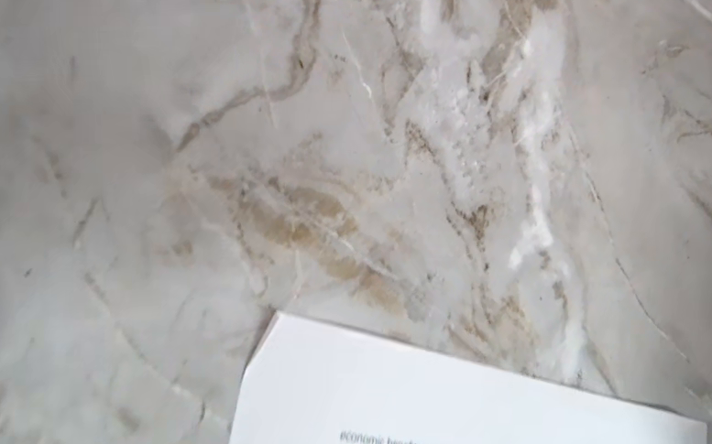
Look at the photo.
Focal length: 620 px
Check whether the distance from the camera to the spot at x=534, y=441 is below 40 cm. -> Yes.
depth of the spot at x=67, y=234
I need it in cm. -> Roughly 16.3 cm.
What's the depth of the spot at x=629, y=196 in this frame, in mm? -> Roughly 268 mm.
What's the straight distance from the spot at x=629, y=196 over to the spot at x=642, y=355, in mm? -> Roughly 63 mm.
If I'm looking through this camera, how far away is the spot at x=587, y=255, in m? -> Roughly 0.251 m.
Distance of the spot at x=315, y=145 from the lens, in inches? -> Roughly 7.9 in.
